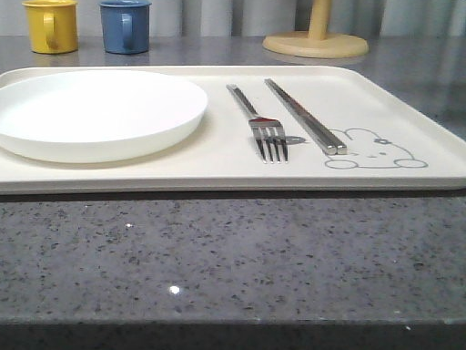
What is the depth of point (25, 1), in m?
0.752
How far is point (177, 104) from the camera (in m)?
0.415
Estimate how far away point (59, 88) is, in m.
0.436
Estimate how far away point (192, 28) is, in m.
0.823
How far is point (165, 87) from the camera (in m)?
0.435
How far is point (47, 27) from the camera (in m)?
0.604
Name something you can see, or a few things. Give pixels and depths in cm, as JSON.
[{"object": "white round plate", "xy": [14, 116], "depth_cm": 38.7}, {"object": "wooden mug tree stand", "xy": [314, 43], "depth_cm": 66.2}, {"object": "yellow enamel mug", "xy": [52, 25], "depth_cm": 60.4}, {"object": "blue enamel mug", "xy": [125, 21], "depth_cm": 60.3}]
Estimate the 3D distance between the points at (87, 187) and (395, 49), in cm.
70.4
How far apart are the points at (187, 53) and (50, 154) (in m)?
0.595
